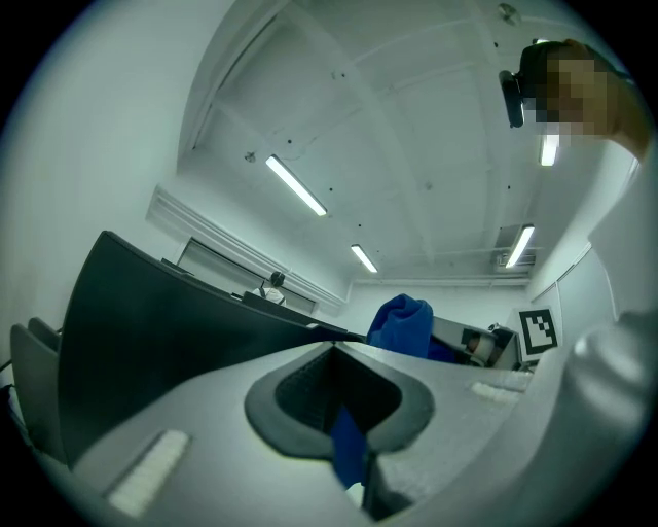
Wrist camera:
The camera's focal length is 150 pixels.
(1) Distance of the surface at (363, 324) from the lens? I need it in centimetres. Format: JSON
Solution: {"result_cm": 393.8}
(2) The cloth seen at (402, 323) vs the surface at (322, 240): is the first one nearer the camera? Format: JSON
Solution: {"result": true}
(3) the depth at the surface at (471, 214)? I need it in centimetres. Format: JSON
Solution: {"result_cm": 212.9}
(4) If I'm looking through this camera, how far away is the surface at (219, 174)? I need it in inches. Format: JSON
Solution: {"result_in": 91.7}
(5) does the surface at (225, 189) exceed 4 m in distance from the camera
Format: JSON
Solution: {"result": false}
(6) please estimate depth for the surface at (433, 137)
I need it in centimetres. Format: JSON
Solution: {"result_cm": 142.6}
